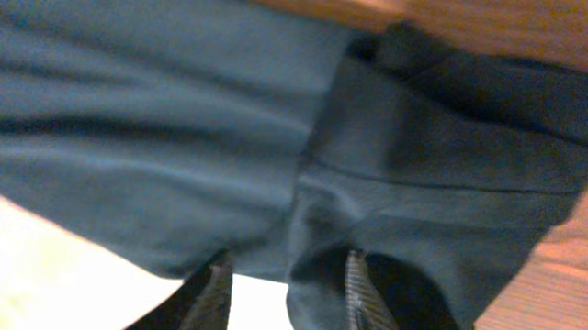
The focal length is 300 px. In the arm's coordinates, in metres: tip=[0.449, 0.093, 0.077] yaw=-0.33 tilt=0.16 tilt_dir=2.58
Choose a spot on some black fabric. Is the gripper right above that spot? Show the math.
Black fabric: pixel (221, 124)
Spot straight below the gripper: (314, 171)
Error right in the image ≈ -0.054 m
Error up in the image ≈ 0.025 m
Image right, in the arm's axes = (cos(yaw), sin(yaw)) = (cos(-0.33), sin(-0.33)) = (0.946, -0.324)
Image up, in the arm's axes = (-sin(yaw), cos(yaw)) = (0.324, 0.946)
Move = error right × image right + error up × image up = -0.054 × (0.946, -0.324) + 0.025 × (0.324, 0.946) = (-0.043, 0.041) m
Target = tip + move = (0.449, 0.093) + (-0.043, 0.041) = (0.406, 0.134) m
Distance to move = √((-0.043)² + 0.041²) = 0.059 m
Lined up (within 0.02 m)? 0.059 ≥ 0.02, so no
